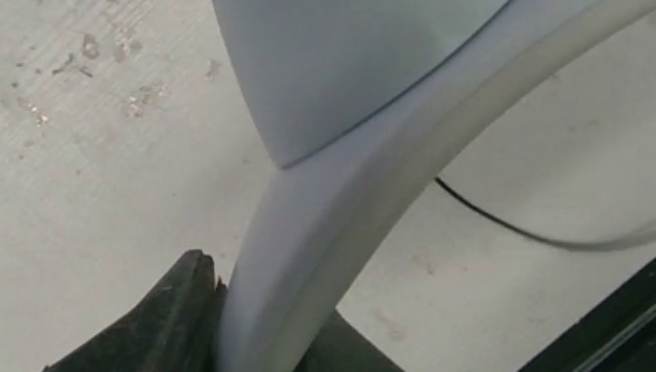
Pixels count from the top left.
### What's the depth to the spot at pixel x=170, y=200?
333 mm.

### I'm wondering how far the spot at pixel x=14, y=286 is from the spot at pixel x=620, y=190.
299 mm.

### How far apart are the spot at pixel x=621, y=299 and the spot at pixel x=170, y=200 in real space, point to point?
234 mm.

